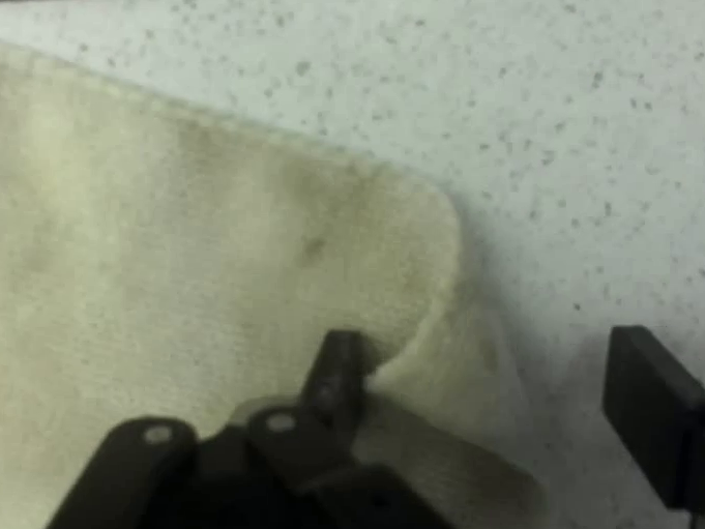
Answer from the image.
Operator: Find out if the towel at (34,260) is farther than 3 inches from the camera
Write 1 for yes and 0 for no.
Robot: 1
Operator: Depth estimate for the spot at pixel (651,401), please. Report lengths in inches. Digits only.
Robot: 5.5
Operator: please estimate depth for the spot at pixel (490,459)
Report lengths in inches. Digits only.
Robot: 6.3
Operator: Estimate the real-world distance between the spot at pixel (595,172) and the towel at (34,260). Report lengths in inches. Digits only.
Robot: 4.7
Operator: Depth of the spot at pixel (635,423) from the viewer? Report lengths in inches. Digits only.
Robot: 5.9
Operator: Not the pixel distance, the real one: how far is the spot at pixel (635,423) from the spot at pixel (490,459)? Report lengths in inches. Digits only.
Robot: 1.2
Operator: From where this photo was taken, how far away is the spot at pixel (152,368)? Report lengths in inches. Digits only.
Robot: 5.9
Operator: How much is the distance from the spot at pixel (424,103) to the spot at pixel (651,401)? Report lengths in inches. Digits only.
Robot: 2.9
